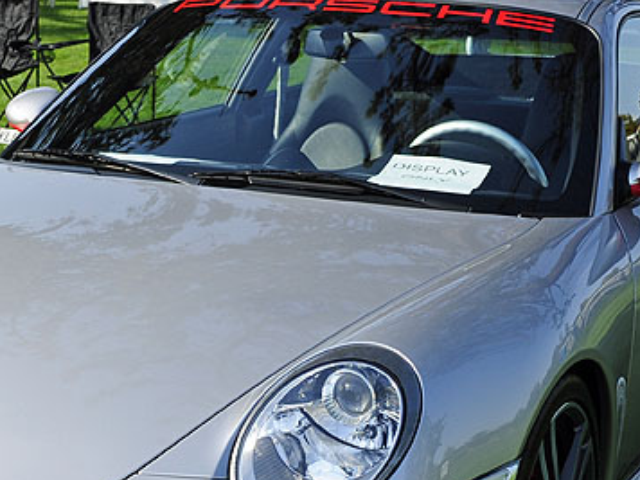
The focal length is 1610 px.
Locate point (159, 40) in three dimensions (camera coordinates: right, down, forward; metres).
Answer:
(-0.44, -0.55, 4.45)

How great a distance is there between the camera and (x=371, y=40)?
419cm

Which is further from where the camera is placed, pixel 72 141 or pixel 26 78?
pixel 26 78

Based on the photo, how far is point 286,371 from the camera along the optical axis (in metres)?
2.88

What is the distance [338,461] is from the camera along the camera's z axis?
271cm

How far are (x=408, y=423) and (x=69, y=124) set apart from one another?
1.82 m

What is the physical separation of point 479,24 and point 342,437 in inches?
67.5

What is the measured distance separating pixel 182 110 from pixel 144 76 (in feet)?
0.57

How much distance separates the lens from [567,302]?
10.7 ft

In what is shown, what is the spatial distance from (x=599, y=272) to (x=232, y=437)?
3.51 ft

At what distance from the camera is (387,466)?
2.69 meters

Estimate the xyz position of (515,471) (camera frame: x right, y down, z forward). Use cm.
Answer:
(35, 42, 291)

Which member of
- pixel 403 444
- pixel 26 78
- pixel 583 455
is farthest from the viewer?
pixel 26 78

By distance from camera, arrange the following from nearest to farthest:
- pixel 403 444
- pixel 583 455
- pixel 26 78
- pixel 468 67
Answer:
pixel 403 444, pixel 583 455, pixel 468 67, pixel 26 78

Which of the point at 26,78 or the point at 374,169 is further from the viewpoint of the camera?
the point at 26,78

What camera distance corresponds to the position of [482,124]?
3899mm

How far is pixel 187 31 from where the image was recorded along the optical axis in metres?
4.43

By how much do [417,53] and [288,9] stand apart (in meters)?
0.42

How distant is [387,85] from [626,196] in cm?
67

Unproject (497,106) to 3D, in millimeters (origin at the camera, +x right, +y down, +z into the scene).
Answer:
(423, -317, 3936)

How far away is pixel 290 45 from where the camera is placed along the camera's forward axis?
14.0ft

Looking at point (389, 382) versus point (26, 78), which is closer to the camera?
point (389, 382)

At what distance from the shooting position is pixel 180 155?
4.04m
